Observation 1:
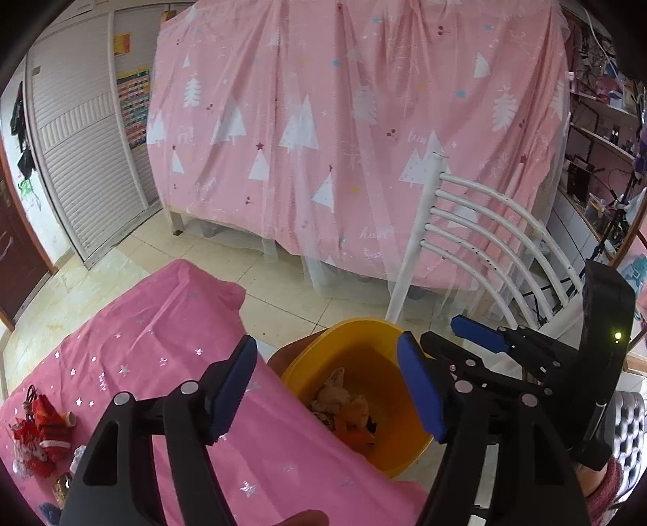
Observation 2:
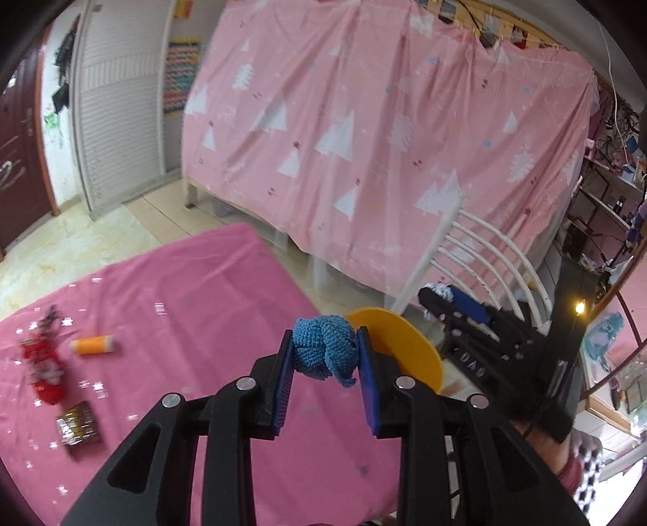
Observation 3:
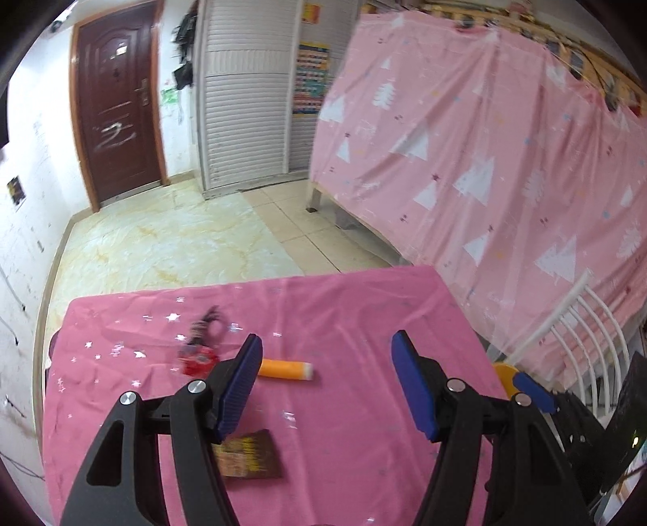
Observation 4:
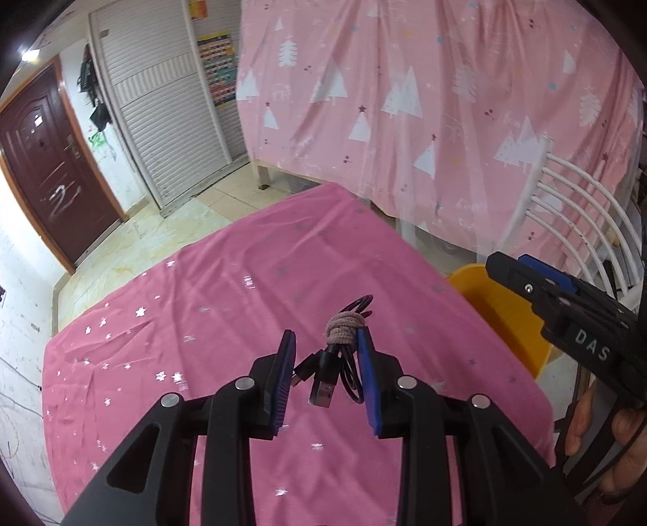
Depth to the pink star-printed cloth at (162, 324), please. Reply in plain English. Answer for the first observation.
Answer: The depth of the pink star-printed cloth at (162, 324) is 22.6 cm.
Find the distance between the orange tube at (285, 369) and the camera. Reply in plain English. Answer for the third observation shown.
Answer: Looking through the camera, the orange tube at (285, 369) is about 22.0 cm away.
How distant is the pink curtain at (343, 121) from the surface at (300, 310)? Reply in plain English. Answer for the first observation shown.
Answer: The distance from the surface at (300, 310) to the pink curtain at (343, 121) is 83.3 cm.
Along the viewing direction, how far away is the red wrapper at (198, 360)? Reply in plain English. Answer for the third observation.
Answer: The red wrapper at (198, 360) is at a depth of 16.6 cm.
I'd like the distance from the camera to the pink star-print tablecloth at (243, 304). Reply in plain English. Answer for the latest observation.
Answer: The pink star-print tablecloth at (243, 304) is at a depth of 22.4 cm.
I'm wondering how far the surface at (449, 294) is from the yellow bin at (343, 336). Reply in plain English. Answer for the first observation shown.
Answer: The direct distance between the yellow bin at (343, 336) and the surface at (449, 294) works out to 68.4 cm.
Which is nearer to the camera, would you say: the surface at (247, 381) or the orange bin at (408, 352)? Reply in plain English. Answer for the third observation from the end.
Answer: Between the orange bin at (408, 352) and the surface at (247, 381), the nearer to the camera turns out to be the surface at (247, 381).
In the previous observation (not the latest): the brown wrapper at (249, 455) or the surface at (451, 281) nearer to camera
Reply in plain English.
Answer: Between the brown wrapper at (249, 455) and the surface at (451, 281), the lens is nearest to the brown wrapper at (249, 455).
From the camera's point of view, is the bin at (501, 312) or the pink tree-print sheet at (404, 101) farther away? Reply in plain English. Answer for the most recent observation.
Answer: Of the two, the pink tree-print sheet at (404, 101) and the bin at (501, 312), the farther is the pink tree-print sheet.
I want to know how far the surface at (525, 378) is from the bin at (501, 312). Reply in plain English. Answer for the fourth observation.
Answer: distance from the surface at (525, 378) to the bin at (501, 312) is roughly 27.7 cm
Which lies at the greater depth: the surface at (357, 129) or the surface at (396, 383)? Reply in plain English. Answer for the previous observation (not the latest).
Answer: Depth comparison of the surface at (357, 129) and the surface at (396, 383): the farther is the surface at (357, 129).
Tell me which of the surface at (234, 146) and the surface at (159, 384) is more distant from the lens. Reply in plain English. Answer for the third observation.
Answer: Between the surface at (234, 146) and the surface at (159, 384), the object deeper in the scene is the surface at (234, 146).
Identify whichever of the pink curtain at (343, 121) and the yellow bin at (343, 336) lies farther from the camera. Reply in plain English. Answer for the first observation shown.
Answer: Out of the pink curtain at (343, 121) and the yellow bin at (343, 336), the one further from the camera is the pink curtain.
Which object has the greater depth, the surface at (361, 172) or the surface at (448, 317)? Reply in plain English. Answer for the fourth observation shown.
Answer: Of the surface at (361, 172) and the surface at (448, 317), the one sitting further away is the surface at (361, 172).
